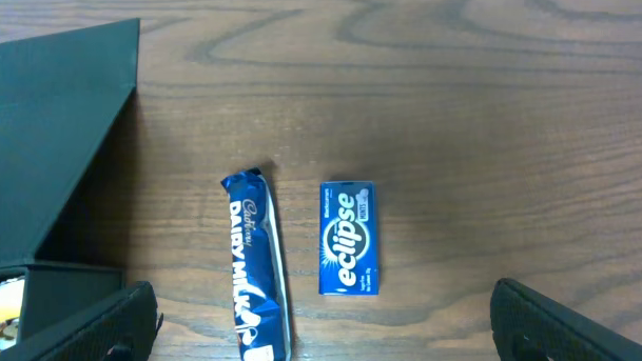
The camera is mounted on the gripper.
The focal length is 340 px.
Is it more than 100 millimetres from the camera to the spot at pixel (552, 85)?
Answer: yes
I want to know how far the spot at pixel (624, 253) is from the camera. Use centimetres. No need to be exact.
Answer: It's 23 centimetres away.
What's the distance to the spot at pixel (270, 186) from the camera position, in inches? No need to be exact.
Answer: It's 11 inches away.
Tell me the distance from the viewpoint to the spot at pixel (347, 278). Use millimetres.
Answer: The depth is 224 millimetres.
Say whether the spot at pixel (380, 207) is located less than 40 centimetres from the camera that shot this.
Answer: yes
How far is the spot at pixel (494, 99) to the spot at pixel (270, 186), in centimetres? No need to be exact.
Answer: Just about 19 centimetres.
